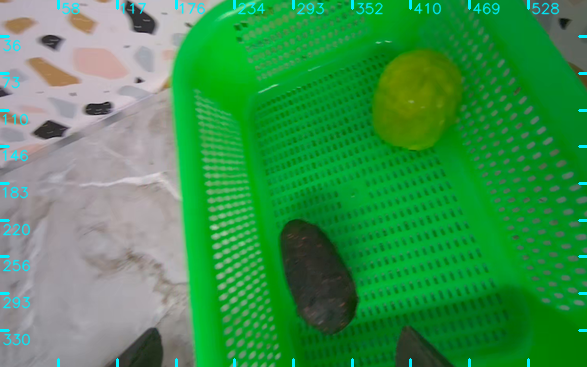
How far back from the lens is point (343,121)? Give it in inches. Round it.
11 inches
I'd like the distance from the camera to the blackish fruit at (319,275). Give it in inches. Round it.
8 inches
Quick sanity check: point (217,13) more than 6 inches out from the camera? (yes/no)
yes
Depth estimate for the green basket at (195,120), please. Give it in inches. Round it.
9 inches
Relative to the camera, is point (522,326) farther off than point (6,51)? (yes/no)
no
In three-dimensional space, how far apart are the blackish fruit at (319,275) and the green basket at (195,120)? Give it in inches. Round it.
7 inches
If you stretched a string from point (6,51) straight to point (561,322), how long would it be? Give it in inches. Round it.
23 inches
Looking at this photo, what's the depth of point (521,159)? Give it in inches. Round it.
8 inches
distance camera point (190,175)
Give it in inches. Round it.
8 inches
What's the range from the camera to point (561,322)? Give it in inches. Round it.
7 inches
